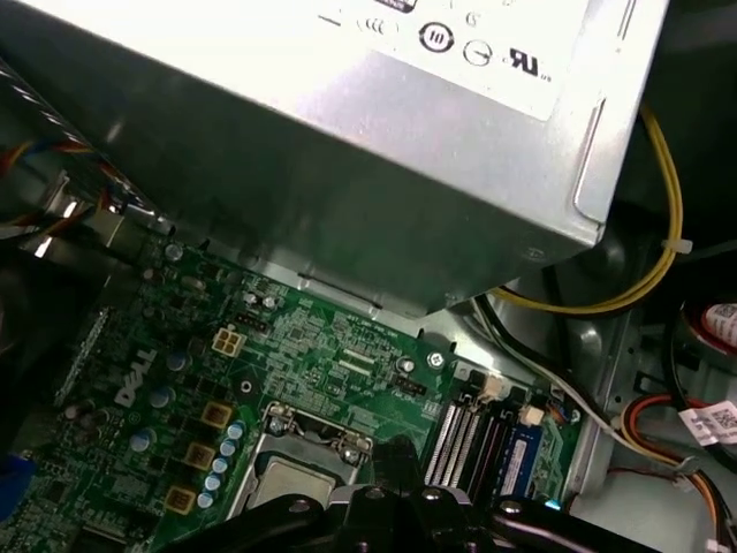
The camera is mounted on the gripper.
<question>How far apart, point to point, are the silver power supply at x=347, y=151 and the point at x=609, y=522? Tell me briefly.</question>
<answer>My estimate is 237mm.</answer>
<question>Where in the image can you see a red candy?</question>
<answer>The camera can't see the red candy from here.</answer>
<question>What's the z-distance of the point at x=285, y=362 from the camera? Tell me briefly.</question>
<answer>It's 210mm away.</answer>
